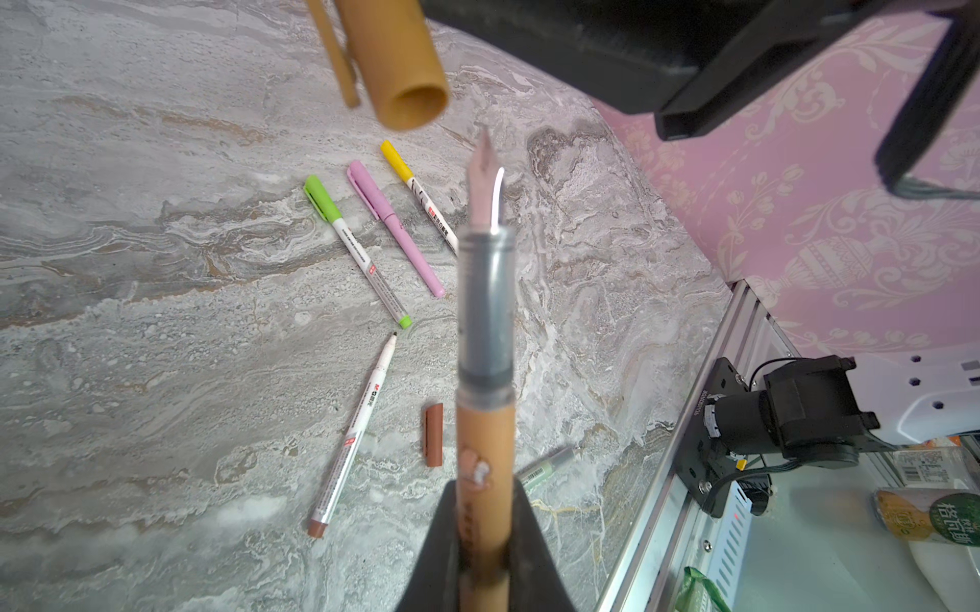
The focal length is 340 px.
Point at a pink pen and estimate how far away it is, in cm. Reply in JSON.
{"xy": [359, 177], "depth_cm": 30.6}
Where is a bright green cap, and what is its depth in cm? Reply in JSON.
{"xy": [314, 189], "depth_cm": 28.2}
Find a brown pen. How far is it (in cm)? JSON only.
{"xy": [485, 391], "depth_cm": 6.2}
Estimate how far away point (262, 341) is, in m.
0.23
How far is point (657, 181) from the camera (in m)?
0.64
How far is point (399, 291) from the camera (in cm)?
29.6
